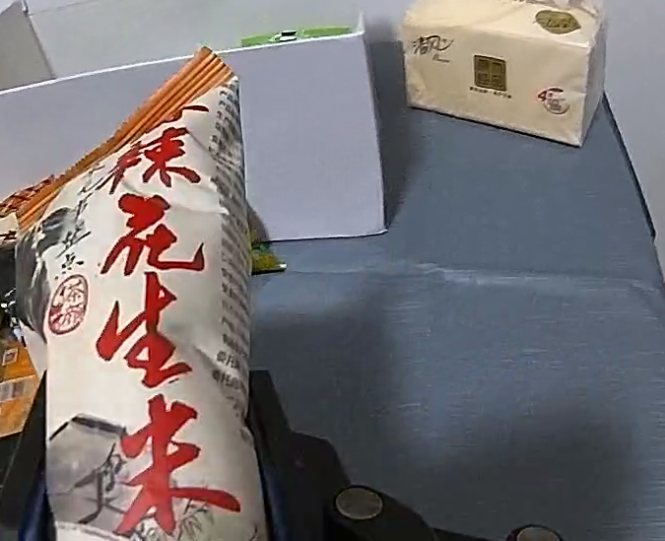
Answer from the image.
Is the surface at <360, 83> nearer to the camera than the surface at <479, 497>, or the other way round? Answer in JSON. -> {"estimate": "surface at <479, 497>"}
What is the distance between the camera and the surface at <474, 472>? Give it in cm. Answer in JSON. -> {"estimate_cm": 23.4}
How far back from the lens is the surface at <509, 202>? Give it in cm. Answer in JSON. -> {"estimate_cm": 34.5}
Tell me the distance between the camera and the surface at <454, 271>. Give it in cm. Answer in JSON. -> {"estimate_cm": 31.2}
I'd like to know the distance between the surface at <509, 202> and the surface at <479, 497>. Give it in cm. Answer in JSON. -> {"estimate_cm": 17.8}
